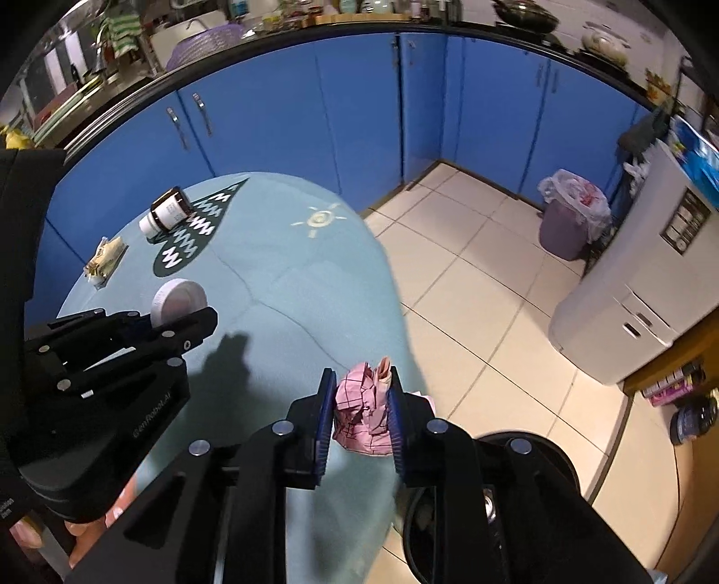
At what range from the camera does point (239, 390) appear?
0.170 m

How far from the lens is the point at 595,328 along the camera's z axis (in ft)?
1.878

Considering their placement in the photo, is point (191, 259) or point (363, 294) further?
point (191, 259)

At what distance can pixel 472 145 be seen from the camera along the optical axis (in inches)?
43.52

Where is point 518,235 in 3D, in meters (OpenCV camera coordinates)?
(0.684, -0.299, 1.021)

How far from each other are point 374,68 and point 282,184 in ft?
2.407

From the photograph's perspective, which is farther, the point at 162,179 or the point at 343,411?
the point at 162,179

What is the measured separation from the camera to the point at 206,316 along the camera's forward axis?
0.149 metres

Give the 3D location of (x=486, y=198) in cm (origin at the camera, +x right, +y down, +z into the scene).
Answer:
(61.3, -51.5, 116.2)

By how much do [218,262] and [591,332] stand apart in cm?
89.3

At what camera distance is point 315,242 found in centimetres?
23.4

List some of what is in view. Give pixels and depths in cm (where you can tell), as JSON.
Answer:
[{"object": "black round bin", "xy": [557, 458]}, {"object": "white appliance", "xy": [638, 292]}, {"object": "white plastic bag", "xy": [570, 192], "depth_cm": 74.3}]

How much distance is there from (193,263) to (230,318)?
0.098 metres

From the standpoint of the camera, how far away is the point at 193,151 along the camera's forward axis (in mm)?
465

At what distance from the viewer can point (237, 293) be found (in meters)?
0.214

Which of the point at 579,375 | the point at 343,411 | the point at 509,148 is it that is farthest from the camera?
the point at 509,148

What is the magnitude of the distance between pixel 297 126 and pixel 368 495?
0.796 meters

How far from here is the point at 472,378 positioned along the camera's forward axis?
0.744 m
